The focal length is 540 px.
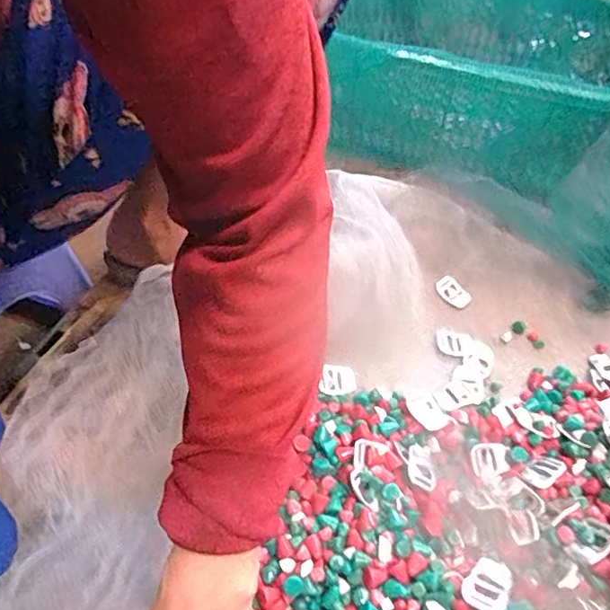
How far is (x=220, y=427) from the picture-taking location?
268mm

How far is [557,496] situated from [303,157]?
0.377m

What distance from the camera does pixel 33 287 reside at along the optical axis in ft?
1.852

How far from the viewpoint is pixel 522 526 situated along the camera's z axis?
0.418 m

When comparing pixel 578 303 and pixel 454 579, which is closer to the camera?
pixel 454 579

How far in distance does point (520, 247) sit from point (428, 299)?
142 mm

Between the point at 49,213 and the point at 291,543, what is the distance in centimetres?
31.3

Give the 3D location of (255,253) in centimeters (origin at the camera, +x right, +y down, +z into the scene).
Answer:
(-2.2, -2.2, 24.6)

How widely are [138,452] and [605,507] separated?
0.365 metres

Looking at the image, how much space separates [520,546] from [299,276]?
0.308 metres

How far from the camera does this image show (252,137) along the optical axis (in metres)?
0.218

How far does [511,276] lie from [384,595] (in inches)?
15.49

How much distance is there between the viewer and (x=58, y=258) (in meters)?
0.596

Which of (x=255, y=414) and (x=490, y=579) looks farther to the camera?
(x=490, y=579)

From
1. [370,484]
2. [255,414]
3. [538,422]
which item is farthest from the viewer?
[538,422]

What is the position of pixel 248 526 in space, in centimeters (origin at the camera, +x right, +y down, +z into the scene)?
(-2.9, 11.5, 27.4)

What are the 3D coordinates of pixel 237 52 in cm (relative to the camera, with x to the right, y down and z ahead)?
(-2.3, -8.6, 19.2)

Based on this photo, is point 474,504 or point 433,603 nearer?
point 433,603

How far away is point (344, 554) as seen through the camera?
394 millimetres

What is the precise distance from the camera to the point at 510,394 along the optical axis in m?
0.523

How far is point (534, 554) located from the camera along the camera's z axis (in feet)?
1.324

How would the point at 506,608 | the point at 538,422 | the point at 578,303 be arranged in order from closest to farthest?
the point at 506,608 → the point at 538,422 → the point at 578,303

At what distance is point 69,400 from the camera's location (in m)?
0.316
